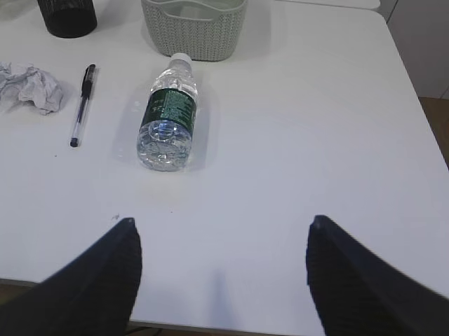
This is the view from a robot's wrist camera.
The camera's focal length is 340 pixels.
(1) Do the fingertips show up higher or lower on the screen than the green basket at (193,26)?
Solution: In the 2D image, the fingertips appear lower than the green basket at (193,26).
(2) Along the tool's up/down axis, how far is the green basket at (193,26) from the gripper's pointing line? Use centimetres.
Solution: 3.7 centimetres up in the tool frame.
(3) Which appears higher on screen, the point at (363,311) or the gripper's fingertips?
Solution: In the image, the gripper's fingertips appear higher than the point at (363,311).
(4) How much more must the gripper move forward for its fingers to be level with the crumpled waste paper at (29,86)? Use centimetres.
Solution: Approx. 33.2 centimetres.
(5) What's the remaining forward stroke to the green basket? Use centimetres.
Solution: Something like 41.0 centimetres.
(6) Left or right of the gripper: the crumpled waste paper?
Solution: Left, judging by the image.
